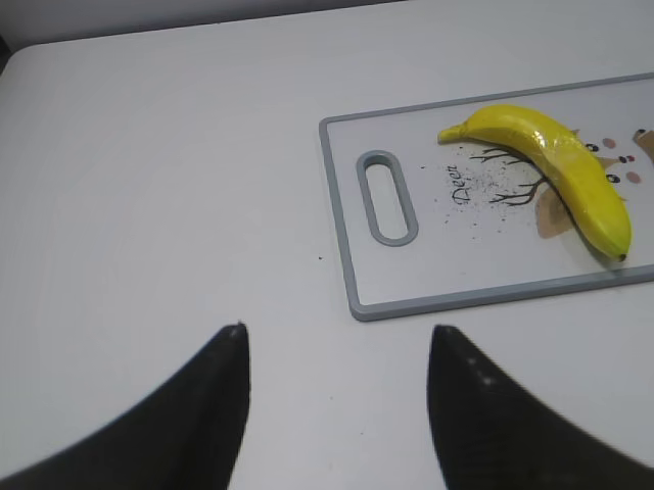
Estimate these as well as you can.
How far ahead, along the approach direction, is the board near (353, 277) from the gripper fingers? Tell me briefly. Around 0.254 meters to go.
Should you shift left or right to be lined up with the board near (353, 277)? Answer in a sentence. I'm going with right.
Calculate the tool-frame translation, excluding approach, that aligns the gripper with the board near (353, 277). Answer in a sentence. Move 0.014 meters to the right and 0.100 meters down.
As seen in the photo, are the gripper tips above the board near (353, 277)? No.
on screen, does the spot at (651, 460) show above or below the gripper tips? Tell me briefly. The spot at (651, 460) appears below the gripper tips in the shot.
